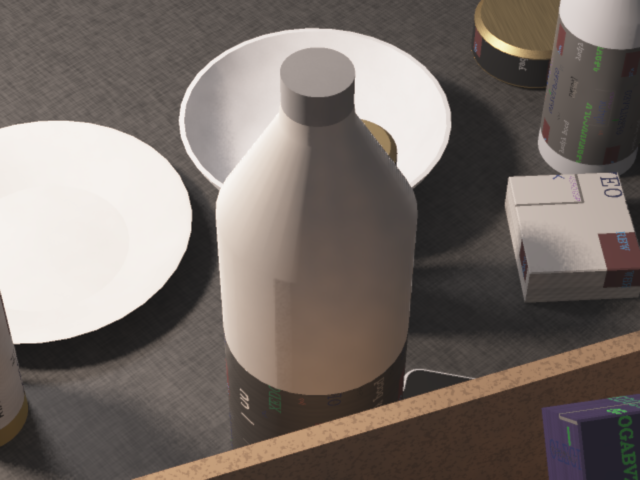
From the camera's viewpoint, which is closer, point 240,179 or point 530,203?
point 240,179

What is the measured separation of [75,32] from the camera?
3.522 ft

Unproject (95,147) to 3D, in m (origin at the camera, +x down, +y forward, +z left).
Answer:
(-0.062, 0.966, 0.149)

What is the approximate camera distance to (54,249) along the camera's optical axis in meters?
0.92

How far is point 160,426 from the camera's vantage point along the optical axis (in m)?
0.84

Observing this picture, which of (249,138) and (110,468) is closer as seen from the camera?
(110,468)

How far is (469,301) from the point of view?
901mm

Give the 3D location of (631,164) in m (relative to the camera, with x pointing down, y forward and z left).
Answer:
(-0.051, 0.981, -0.211)

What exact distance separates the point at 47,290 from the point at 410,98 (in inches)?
10.83

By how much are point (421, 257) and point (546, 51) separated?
18.9 cm

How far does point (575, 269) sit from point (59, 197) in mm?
337

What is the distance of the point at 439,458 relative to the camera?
604 millimetres

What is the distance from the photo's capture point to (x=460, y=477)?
2.039ft

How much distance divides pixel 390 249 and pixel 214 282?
1.031ft

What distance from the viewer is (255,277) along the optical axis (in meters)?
0.61

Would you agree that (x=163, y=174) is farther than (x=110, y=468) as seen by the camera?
Yes

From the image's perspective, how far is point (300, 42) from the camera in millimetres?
1001

